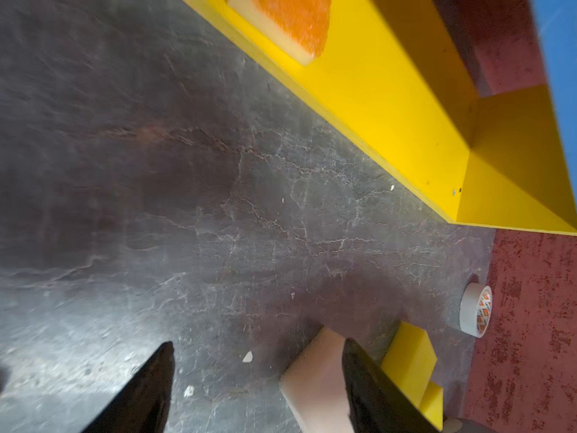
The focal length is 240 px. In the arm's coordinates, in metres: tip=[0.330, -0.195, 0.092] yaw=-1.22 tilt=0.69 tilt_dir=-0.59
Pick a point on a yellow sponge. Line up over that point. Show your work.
Yellow sponge: pixel (409, 361)
Where the gripper would land: (186, 288)
Error right in the picture ≈ 0.259 m
Error up in the picture ≈ -0.131 m
Picture right, in the arm's axes = (cos(yaw), sin(yaw)) = (cos(-1.22), sin(-1.22)) = (0.344, -0.939)
Picture up, in the arm's axes = (-sin(yaw), cos(yaw)) = (0.939, 0.344)
Move = error right × picture right + error up × picture up = 0.259 × (0.344, -0.939) + (-0.131) × (0.939, 0.344) = (-0.034, -0.288) m
Goal = tip + move = (0.330, -0.195) + (-0.034, -0.288) = (0.296, -0.483) m
Distance to move = √((-0.034)² + (-0.288)²) = 0.290 m
Lined up before the move (within 0.02 m)? 0.290 ≥ 0.02, so no
